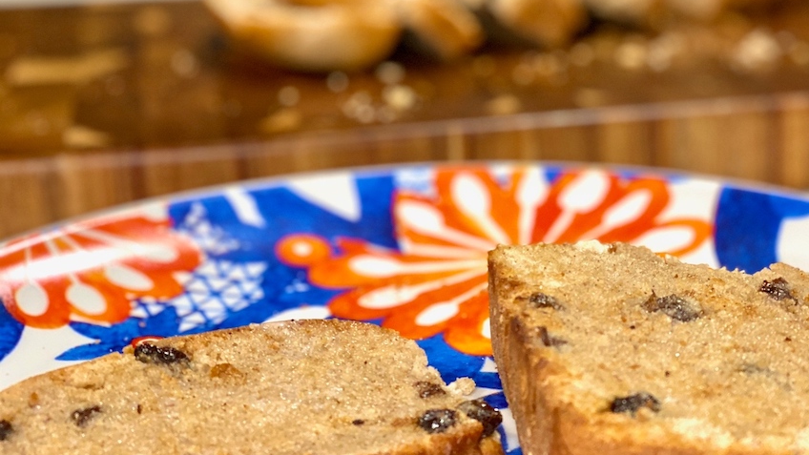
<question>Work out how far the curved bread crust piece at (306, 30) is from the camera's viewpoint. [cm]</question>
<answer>59 centimeters</answer>
